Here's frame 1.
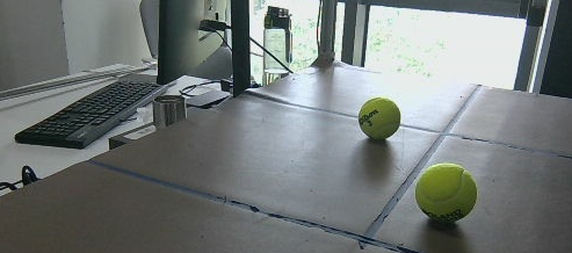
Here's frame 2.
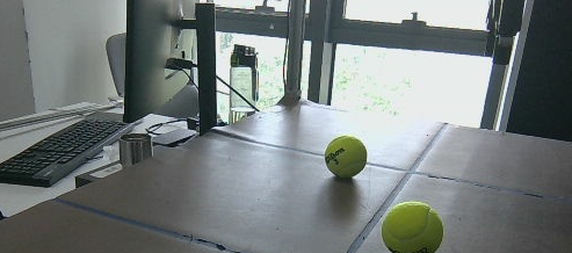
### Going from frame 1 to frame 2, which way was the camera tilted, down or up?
up

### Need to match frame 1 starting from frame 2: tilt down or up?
down

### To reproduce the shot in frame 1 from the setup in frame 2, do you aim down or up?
down

